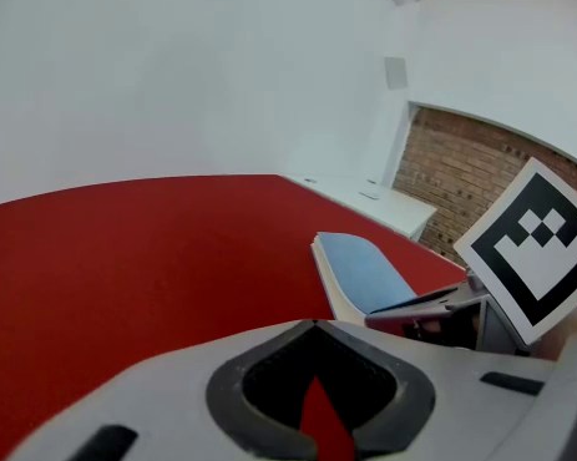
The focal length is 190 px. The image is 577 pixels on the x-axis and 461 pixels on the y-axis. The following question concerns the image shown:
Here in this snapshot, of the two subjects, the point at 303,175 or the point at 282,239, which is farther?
the point at 303,175

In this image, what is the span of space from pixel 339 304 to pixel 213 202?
374 millimetres

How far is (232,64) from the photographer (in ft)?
1.640

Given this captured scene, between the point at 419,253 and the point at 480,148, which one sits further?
the point at 480,148

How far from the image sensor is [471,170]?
0.911 m

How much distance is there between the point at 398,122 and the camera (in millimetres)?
1075

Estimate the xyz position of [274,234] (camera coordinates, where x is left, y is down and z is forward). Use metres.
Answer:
(0.027, 0.008, 0.366)

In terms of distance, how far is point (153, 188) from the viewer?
46.1 cm

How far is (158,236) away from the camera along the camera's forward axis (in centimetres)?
29.3

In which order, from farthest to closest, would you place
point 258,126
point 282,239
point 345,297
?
point 258,126, point 282,239, point 345,297

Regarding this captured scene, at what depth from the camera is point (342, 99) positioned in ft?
2.801

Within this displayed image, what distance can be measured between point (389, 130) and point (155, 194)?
1.404 meters

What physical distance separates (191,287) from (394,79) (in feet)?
5.226

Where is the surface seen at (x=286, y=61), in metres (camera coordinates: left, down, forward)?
(0.030, -0.659, 0.593)

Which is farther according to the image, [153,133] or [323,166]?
[323,166]

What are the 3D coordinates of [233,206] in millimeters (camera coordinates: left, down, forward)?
(133, -59, 452)

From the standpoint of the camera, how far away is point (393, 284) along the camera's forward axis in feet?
0.864

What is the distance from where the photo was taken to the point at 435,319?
8.5cm

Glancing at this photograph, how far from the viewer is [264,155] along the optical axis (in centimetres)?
75.5

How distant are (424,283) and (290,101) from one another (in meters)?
0.801

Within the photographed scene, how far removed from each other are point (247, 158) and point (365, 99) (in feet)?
2.823

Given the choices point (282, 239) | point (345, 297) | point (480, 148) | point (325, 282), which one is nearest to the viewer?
point (345, 297)

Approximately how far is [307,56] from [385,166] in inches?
36.05
